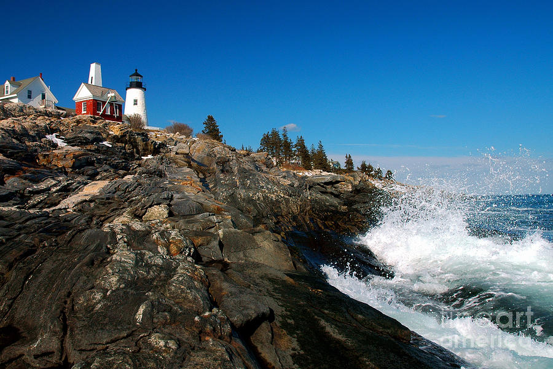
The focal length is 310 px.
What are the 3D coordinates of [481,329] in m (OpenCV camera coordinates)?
(5.35, 3.80, 8.11)

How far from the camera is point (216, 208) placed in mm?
13453

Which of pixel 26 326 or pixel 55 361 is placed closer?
pixel 55 361

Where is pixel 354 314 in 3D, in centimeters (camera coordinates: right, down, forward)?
(174, 288, 689)

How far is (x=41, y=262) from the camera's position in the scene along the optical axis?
6496mm

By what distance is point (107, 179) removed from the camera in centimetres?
1698

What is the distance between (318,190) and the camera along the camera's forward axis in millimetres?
31203

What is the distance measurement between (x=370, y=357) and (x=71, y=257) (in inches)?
248

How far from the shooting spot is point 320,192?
30797mm

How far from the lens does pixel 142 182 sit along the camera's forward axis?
1577 centimetres

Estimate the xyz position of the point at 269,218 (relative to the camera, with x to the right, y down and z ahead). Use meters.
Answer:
(-0.45, 2.13, 19.75)

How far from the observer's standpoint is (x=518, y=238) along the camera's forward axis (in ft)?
55.8

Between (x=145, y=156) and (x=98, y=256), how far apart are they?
24.5 meters

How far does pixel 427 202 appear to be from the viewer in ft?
73.3

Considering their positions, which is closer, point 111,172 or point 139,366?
point 139,366

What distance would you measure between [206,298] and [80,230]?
173 inches

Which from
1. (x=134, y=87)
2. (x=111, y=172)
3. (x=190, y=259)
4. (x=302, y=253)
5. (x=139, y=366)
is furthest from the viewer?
(x=134, y=87)

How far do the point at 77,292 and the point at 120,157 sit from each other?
21.3 m

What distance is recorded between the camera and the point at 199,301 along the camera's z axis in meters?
5.62

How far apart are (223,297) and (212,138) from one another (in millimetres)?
47505

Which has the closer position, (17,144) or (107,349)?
(107,349)

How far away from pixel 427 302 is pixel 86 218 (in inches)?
469

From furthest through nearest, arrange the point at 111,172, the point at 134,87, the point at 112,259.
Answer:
the point at 134,87 → the point at 111,172 → the point at 112,259
